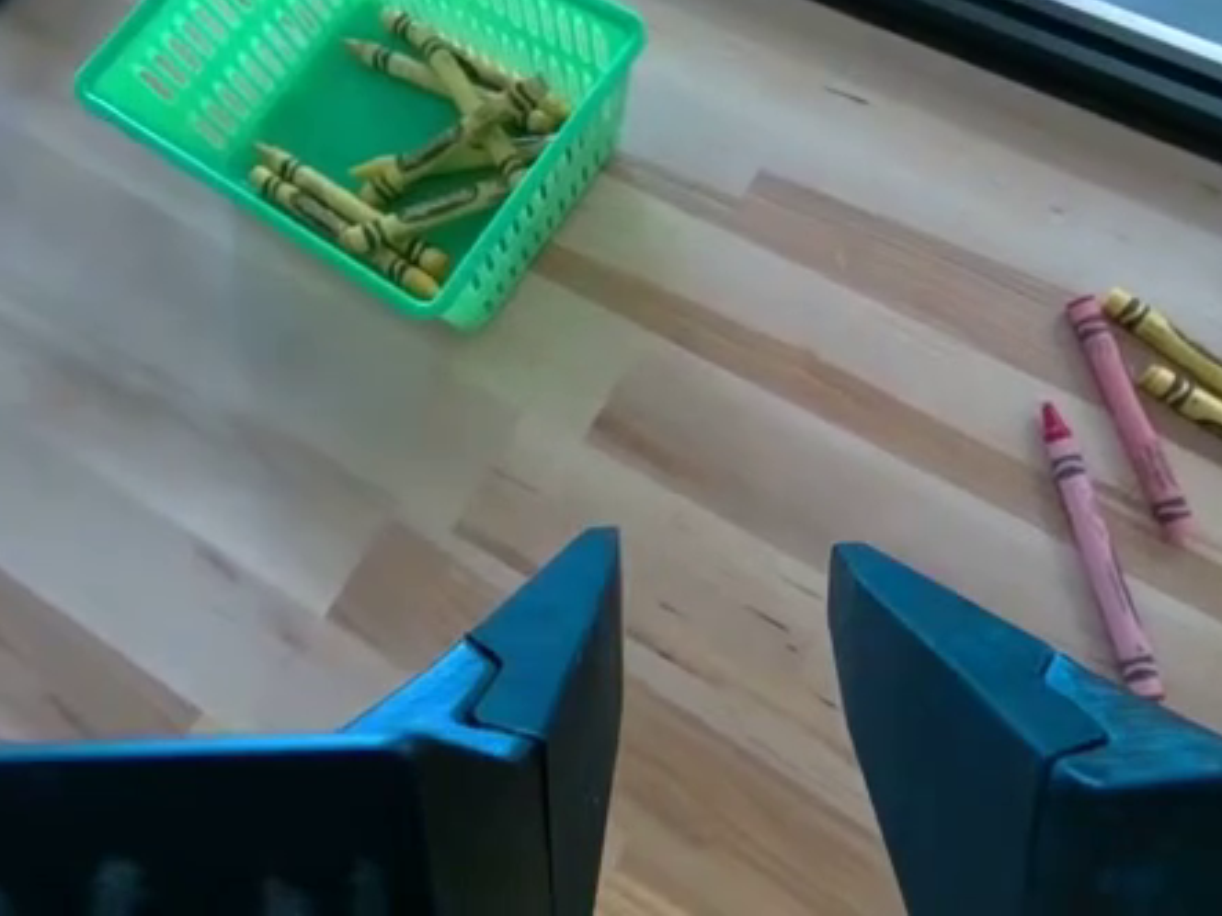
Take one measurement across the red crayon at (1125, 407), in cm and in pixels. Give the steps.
Actual size ≈ 8.1 cm
Edges: (1077, 298), (1184, 540)
Size in pixels = √((1184 - 1077)² + (540 - 298)²) = 265 px
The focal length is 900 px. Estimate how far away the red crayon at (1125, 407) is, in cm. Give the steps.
Distance = focal length × actual size / size in pixels = 900 × 8.1 / 265 = 27.5 cm
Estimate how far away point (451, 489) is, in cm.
29.5
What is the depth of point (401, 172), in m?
0.31
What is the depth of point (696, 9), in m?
0.33
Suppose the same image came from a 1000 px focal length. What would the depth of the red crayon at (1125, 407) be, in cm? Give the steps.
Distance = focal length × actual size / size in pixels = 1000 × 8.1 / 265 = 30.6 cm
